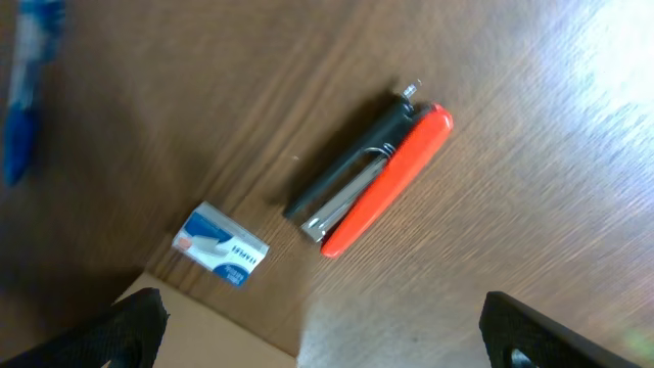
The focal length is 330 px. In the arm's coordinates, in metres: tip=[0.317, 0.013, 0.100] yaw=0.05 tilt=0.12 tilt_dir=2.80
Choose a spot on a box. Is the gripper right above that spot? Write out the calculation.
Box: pixel (212, 239)
Where the gripper would land: (343, 181)
Gap right in the picture ≈ -0.080 m
Gap up in the picture ≈ -0.042 m
Picture right, in the arm's axes = (cos(yaw), sin(yaw)) = (cos(0.05), sin(0.05)) = (0.999, 0.050)
Picture up, in the arm's axes = (-sin(yaw), cos(yaw)) = (-0.050, 0.999)
Move = gap right × picture right + gap up × picture up = -0.080 × (0.999, 0.050) + (-0.042) × (-0.050, 0.999) = (-0.078, -0.046) m
Goal = tip + move = (0.317, 0.013) + (-0.078, -0.046) = (0.239, -0.033) m
Distance to move = √((-0.078)² + (-0.046)²) = 0.091 m
Lined up (within 0.02 m)? 0.091 ≥ 0.02, so no
